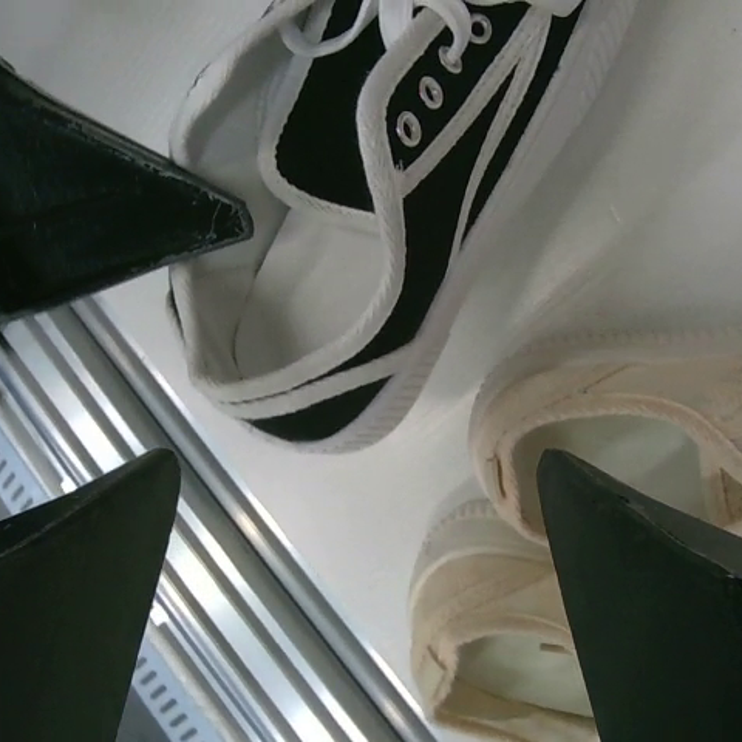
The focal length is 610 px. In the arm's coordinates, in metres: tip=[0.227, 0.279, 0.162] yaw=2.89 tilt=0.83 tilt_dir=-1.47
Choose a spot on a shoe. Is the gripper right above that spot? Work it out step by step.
Shoe: at (381, 147)
Going straight down, the gripper lands at: (471, 386)
Error right in the picture ≈ 0.000 m
Error up in the picture ≈ 0.077 m
Picture right, in the arm's axes = (cos(yaw), sin(yaw)) = (cos(2.89), sin(2.89)) = (-0.969, 0.249)
Picture up, in the arm's axes = (-sin(yaw), cos(yaw)) = (-0.249, -0.969)
Move = error right × picture right + error up × picture up = 0.000 × (-0.969, 0.249) + 0.077 × (-0.249, -0.969) = (-0.019, -0.075) m
Target = tip + move = (0.227, 0.279) + (-0.019, -0.075) = (0.208, 0.204) m
Length of the move = √((-0.019)² + (-0.075)²) = 0.077 m
Lined up (within 0.02 m)? 0.077 ≥ 0.02, so no
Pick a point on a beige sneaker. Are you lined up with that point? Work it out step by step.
Beige sneaker: at (731, 439)
Going straight down, the gripper lands at: (471, 386)
Error right in the picture ≈ 0.094 m
Error up in the picture ≈ -0.002 m
Picture right, in the arm's axes = (cos(yaw), sin(yaw)) = (cos(2.89), sin(2.89)) = (-0.969, 0.249)
Picture up, in the arm's axes = (-sin(yaw), cos(yaw)) = (-0.249, -0.969)
Move = error right × picture right + error up × picture up = 0.094 × (-0.969, 0.249) + (-0.002) × (-0.249, -0.969) = (-0.091, 0.025) m
Target = tip + move = (0.227, 0.279) + (-0.091, 0.025) = (0.136, 0.304) m
Length of the move = √((-0.091)² + 0.025²) = 0.094 m
Lined up (within 0.02 m)? 0.094 ≥ 0.02, so no
